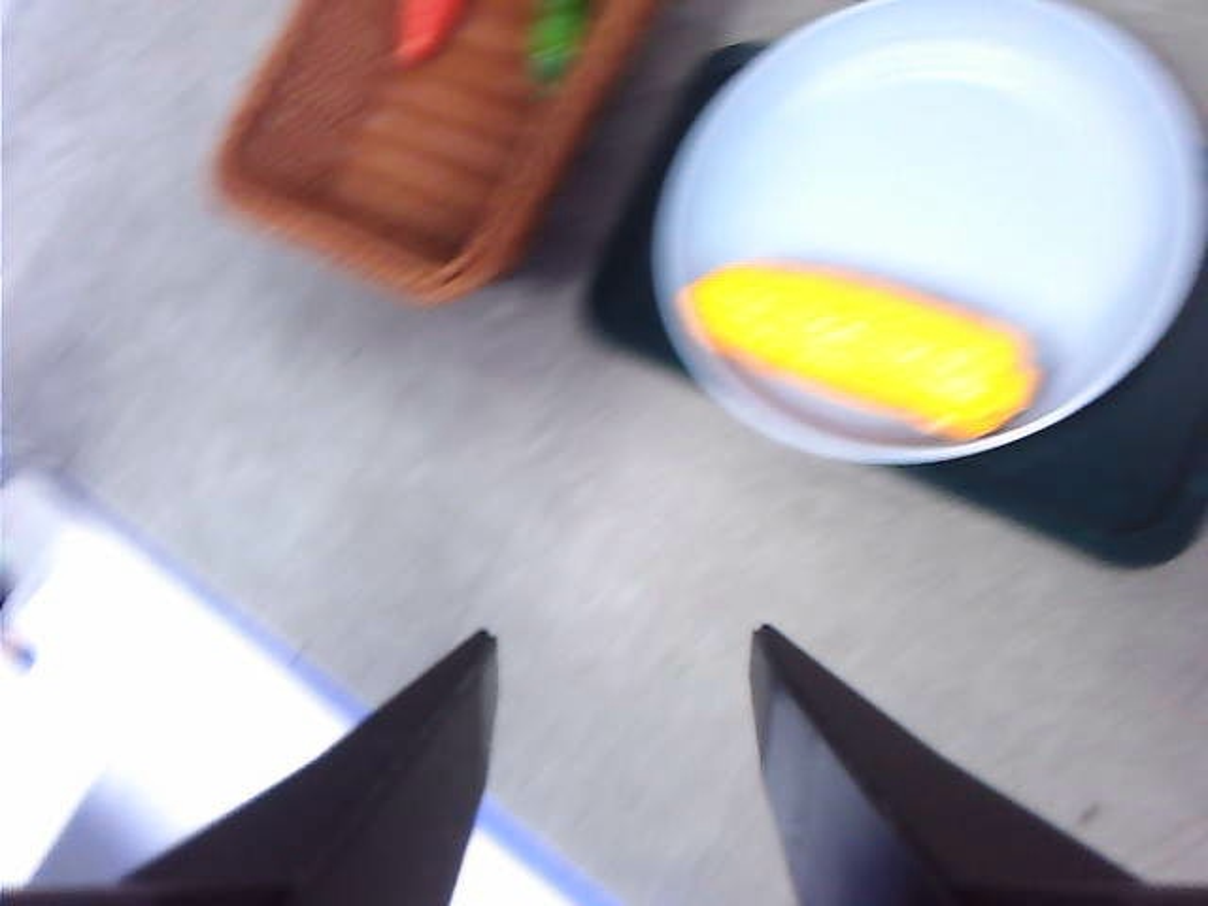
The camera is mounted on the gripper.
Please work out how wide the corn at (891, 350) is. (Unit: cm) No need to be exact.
I'd say 5 centimeters.
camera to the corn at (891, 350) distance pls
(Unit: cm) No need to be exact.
About 31 centimeters from the camera.
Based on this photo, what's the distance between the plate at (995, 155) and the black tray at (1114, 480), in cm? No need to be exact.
Around 14 centimeters.
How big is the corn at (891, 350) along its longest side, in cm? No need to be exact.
around 14 centimeters
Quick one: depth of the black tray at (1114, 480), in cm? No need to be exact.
That's 31 centimeters.
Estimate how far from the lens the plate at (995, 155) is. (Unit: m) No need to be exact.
Its depth is about 0.35 meters.
